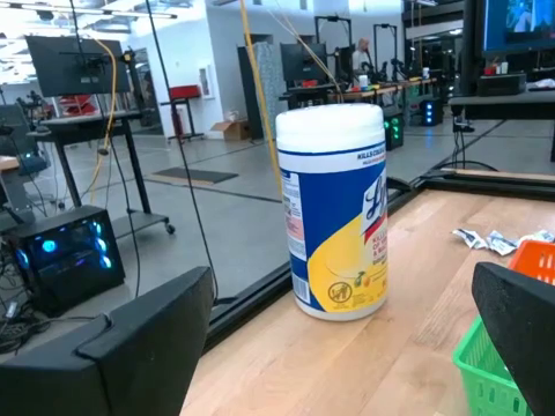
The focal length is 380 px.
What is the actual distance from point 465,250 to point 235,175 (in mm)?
3438

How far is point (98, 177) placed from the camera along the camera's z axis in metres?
3.640

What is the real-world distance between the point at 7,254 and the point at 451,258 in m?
2.272

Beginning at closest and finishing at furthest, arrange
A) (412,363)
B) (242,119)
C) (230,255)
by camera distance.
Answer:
(412,363) < (230,255) < (242,119)

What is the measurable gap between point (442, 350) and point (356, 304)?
0.089m

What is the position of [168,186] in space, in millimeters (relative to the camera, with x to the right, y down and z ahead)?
(-1066, -209, 3774)

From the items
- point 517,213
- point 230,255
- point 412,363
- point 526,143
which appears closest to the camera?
point 412,363

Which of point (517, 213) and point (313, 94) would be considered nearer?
point (517, 213)

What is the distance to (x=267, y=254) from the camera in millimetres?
2105

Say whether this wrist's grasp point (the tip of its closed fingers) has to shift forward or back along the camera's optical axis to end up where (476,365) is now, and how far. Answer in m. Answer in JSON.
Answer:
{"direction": "forward", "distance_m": 0.157}

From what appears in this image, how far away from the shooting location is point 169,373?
0.082 metres

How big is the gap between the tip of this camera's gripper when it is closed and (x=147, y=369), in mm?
57

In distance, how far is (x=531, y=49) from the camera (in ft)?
3.241

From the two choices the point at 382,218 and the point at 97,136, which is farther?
the point at 97,136

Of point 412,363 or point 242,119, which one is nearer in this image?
point 412,363

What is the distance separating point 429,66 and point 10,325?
4650mm

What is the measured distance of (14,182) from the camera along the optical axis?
5.589 feet

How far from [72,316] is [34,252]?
1.106 feet

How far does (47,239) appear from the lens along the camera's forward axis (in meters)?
1.768

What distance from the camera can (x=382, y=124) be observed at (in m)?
0.327

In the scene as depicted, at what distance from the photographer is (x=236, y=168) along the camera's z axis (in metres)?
4.110

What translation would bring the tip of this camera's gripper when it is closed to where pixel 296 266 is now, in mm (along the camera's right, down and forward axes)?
(1, 39, 270)

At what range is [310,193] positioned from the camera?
32.6 cm

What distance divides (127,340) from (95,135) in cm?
241.8

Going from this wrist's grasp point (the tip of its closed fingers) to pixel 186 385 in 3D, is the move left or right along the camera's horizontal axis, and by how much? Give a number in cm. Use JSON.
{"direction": "left", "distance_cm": 4.0}

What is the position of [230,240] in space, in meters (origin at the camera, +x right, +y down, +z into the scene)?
(-0.285, 0.205, 2.348)

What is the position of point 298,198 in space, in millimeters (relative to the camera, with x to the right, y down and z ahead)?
(20, -9, 336)
